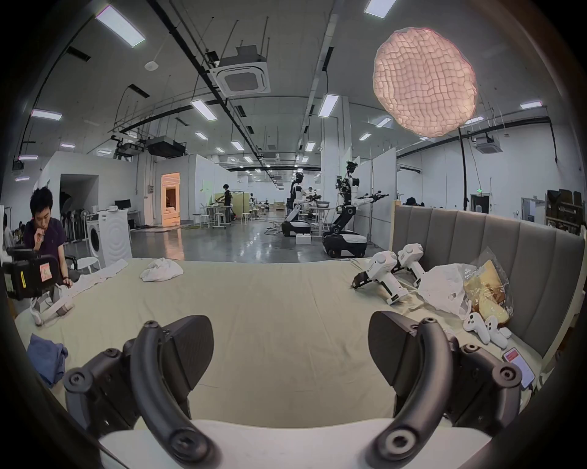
Prompt: Distance, the point at column 212, row 198 to the point at column 237, row 271?
1. 6.88 m
2. 13.11 m
Response: 1

Prompt: Distance, the point at column 289, row 227 to the point at column 303, row 205?
1. 1.10 m
2. 0.64 m
Response: 2

Prompt: Distance, the point at column 326, row 114 to the point at column 241, row 101?
1. 3.55 m
2. 6.77 m
Response: 1

